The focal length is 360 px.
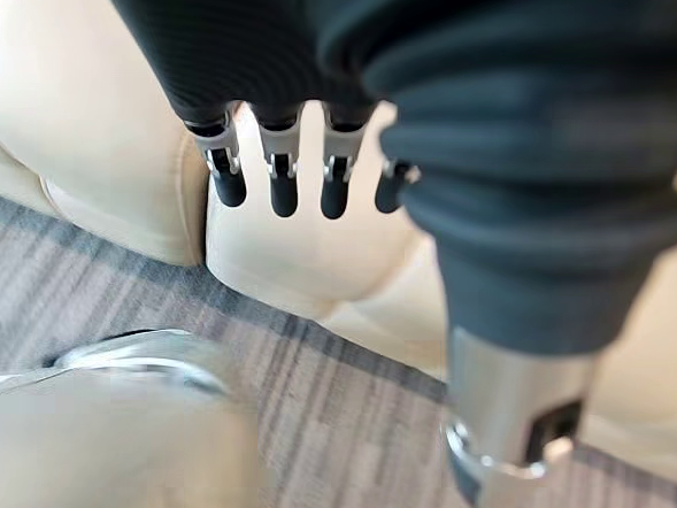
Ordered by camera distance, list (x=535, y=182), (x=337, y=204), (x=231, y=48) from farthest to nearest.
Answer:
(x=337, y=204) → (x=231, y=48) → (x=535, y=182)

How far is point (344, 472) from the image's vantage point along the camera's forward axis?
64.8 cm

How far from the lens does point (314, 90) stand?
92mm

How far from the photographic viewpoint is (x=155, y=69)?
0.085 m

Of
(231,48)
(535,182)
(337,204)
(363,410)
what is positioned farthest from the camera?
(363,410)

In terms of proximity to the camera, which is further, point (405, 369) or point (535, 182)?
point (405, 369)

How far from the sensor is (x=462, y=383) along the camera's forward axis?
7.5 cm

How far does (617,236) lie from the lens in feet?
0.171

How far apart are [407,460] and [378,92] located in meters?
0.769

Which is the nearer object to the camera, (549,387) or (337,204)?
(549,387)

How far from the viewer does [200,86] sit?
3.60 inches

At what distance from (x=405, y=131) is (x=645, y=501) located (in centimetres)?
121.4

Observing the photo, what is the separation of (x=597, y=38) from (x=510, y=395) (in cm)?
5.9

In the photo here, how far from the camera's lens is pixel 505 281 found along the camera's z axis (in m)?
0.059

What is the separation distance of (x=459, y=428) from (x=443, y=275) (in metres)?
0.037

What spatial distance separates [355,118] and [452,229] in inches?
3.21

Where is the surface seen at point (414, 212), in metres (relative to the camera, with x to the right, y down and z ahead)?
(0.014, -0.008, 0.068)

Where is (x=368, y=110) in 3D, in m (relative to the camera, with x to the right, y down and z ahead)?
(0.010, -0.046, 0.118)

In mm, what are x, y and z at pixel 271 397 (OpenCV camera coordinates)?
(-122, 262, 646)

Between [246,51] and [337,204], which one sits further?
[337,204]

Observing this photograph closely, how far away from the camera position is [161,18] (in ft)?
0.225

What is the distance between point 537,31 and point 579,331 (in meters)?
0.046

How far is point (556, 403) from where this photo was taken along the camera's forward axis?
0.068 metres
